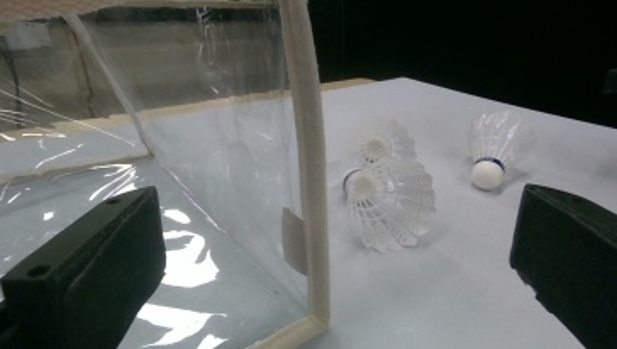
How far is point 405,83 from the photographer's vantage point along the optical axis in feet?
2.234

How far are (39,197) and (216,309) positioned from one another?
17.3cm

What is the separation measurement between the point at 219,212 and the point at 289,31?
0.558ft

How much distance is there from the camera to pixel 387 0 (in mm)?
1106

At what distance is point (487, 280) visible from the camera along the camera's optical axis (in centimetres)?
22.4

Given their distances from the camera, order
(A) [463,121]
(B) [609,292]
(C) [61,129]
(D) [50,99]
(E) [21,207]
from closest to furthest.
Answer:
(B) [609,292], (E) [21,207], (C) [61,129], (A) [463,121], (D) [50,99]

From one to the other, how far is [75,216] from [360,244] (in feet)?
0.631

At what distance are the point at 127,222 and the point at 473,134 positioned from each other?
35.9cm

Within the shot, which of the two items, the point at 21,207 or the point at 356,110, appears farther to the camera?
the point at 356,110

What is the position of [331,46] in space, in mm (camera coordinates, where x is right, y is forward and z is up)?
(80, 1294, 450)

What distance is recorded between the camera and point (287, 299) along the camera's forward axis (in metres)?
0.194

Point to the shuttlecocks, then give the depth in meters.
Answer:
[385,205], 0.289 meters

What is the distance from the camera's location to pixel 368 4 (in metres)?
1.179

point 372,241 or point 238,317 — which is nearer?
point 238,317

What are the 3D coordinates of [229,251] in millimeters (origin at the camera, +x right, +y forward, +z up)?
(-49, 224, -47)

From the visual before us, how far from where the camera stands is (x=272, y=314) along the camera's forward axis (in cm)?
18.4

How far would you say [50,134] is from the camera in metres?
0.357

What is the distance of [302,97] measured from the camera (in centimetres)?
12.9
